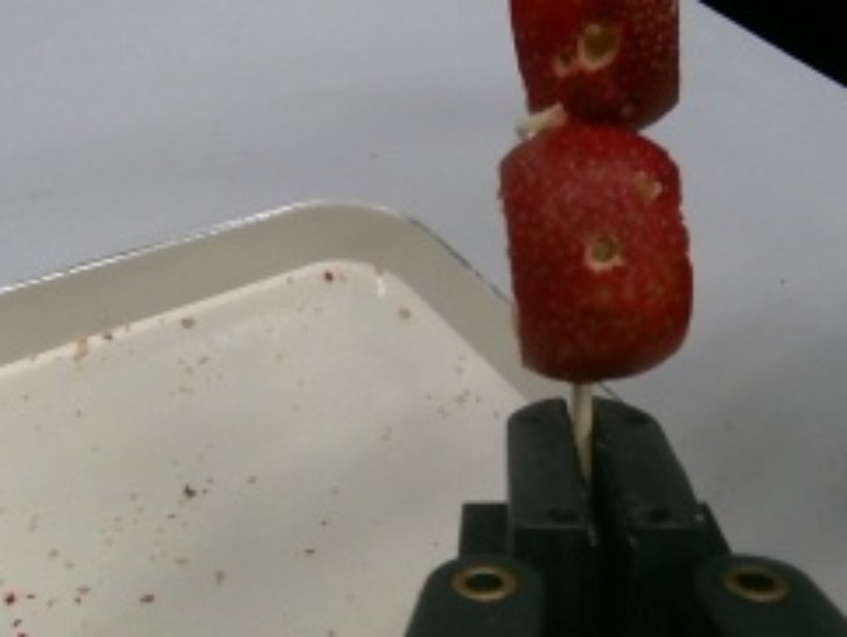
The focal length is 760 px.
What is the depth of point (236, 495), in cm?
17.4
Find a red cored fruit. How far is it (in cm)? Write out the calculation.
Position in the image: (593, 183)
Edges: (582, 125), (614, 375)
Size in the image = sqrt((614 - 582)**2 + (375 - 125)**2) = 252 px
Actual size ~ 2.8 cm
Depth = focal length * actual size / size in the image = 760 * 2.8 / 252 = 8.4 cm
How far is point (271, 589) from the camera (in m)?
0.160
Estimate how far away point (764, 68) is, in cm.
43.5
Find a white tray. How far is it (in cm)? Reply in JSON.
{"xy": [169, 442], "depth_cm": 18.0}
